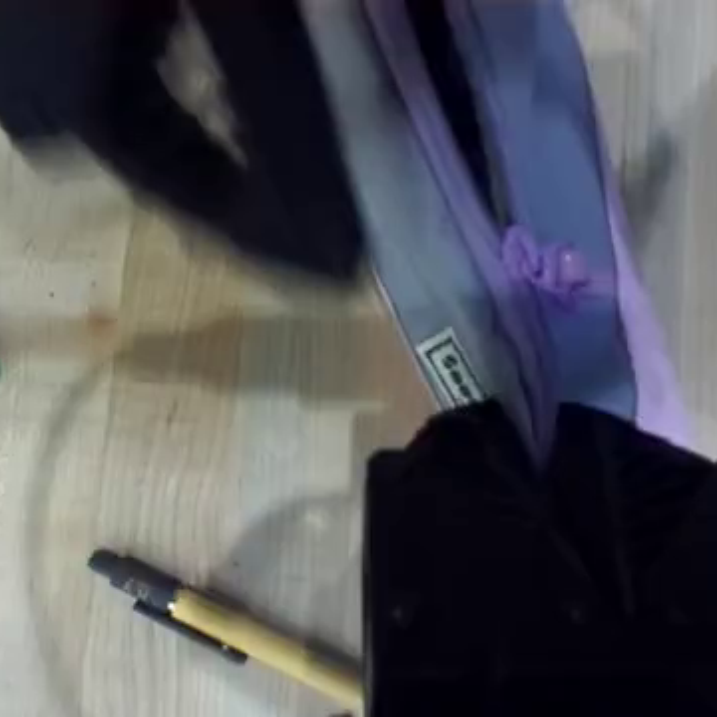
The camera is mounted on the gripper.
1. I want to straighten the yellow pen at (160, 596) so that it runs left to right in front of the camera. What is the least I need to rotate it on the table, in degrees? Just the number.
27
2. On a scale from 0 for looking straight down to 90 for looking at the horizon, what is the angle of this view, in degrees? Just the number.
6
